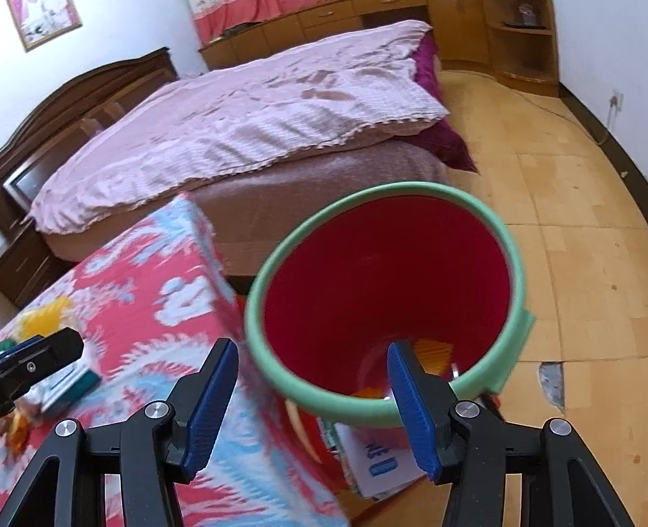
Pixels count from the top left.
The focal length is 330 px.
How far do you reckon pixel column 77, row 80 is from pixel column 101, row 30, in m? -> 0.576 m
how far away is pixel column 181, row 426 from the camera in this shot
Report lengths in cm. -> 6.9 cm
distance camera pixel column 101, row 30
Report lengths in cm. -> 168.9 cm
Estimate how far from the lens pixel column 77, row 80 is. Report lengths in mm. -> 1588 mm
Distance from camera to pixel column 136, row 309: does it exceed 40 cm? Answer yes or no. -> no
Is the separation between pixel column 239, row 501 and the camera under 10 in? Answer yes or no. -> yes
